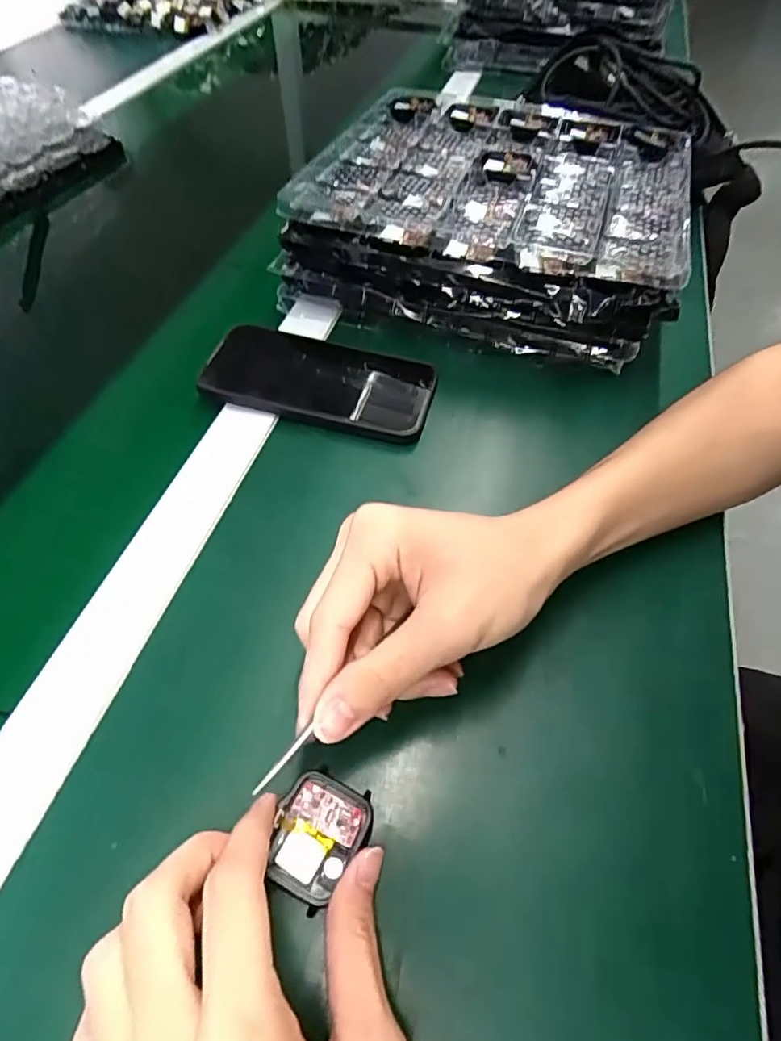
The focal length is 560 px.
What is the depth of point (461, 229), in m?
0.432
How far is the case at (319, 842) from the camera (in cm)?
23.5
